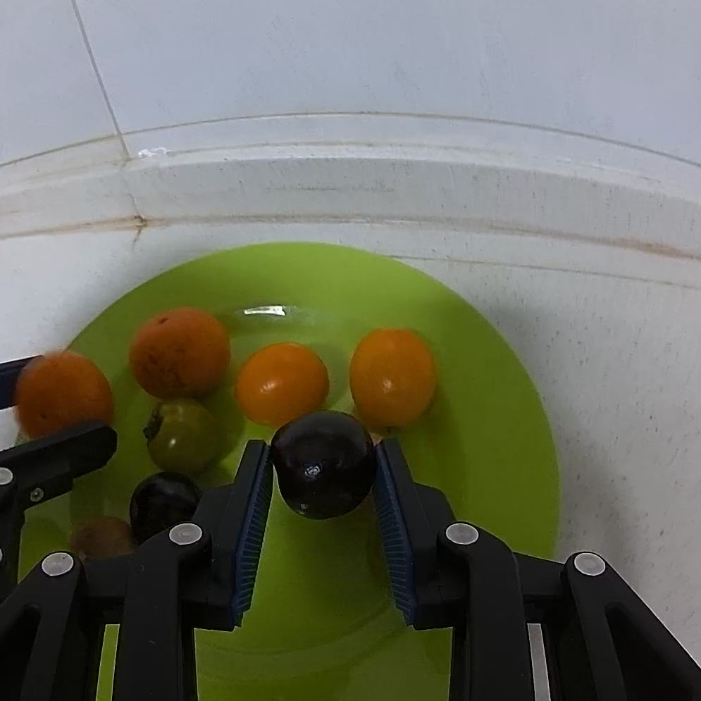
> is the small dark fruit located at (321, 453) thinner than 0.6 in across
No
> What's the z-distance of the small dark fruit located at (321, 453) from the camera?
4.2 in
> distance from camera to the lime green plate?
4.1 in
